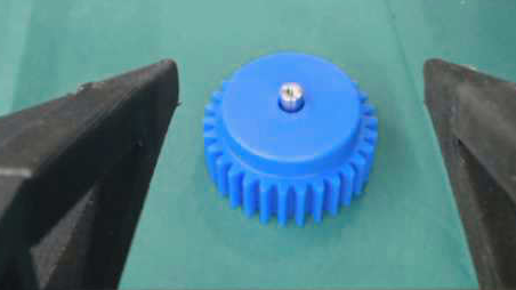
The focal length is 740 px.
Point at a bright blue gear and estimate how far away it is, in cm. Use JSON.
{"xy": [297, 164], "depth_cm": 32.7}
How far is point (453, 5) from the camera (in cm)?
46.7
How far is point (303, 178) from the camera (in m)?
0.333
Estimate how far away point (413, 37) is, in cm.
44.8
